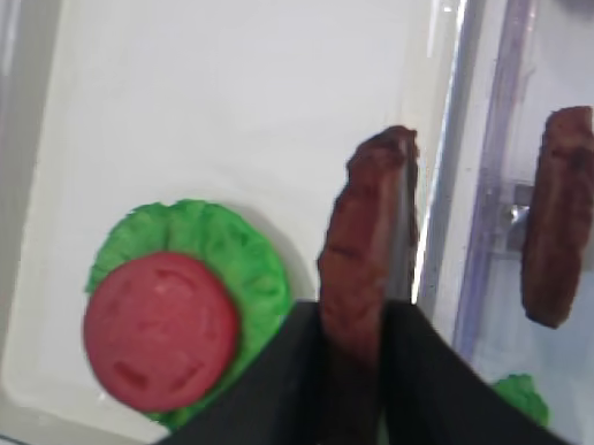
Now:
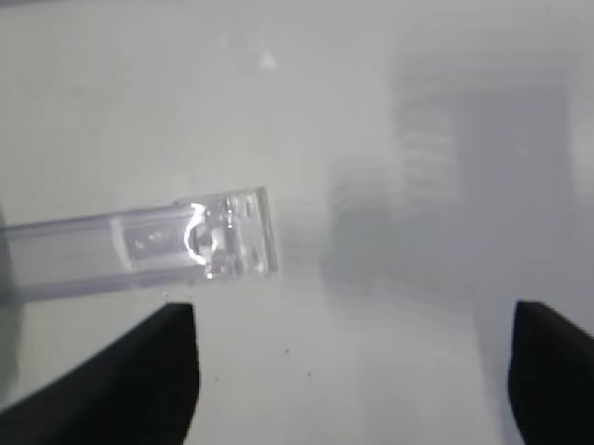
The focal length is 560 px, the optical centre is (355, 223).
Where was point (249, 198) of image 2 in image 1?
out of view
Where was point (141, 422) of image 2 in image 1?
on the gripper
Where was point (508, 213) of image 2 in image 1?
out of view
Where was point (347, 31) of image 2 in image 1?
out of view
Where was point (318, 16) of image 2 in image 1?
out of view
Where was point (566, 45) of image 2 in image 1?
out of view
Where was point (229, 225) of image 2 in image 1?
out of view
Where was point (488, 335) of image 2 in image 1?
out of view
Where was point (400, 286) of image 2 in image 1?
out of view
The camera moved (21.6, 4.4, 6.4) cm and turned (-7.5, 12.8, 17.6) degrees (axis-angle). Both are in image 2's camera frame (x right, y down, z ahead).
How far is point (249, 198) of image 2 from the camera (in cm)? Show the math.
In image 1: out of view, so can't triangulate
Estimated depth ≈ 24.0 cm
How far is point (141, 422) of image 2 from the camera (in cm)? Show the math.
In image 1: it moves with the camera, so can't triangulate
Estimated depth ≈ 9.3 cm
